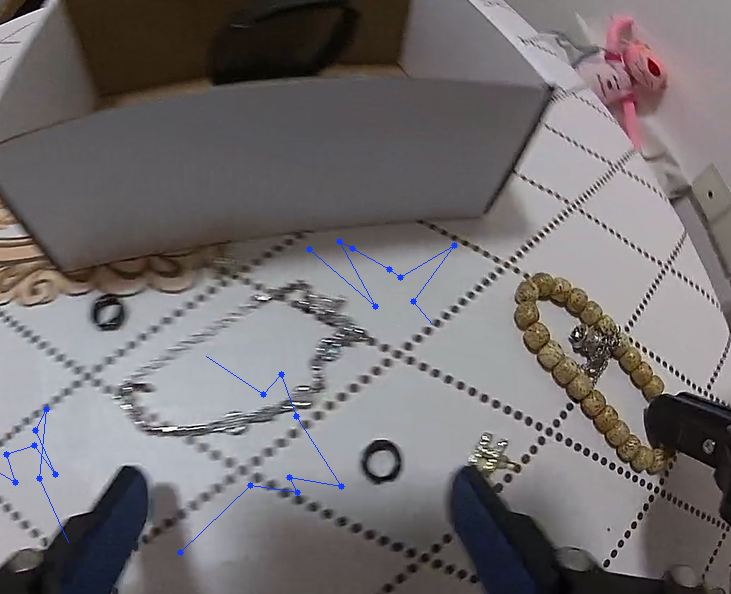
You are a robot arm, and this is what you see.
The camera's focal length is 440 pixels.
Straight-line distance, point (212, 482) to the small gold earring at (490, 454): 9 cm.
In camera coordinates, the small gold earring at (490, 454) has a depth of 14 cm.
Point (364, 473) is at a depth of 13 cm.
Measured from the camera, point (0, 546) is 9 cm away.
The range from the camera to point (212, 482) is 12 cm.
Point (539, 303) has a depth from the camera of 17 cm.
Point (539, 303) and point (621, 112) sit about 72 cm from each other.
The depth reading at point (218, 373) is 13 cm.
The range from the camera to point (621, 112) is 65 cm.
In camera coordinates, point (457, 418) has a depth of 14 cm.
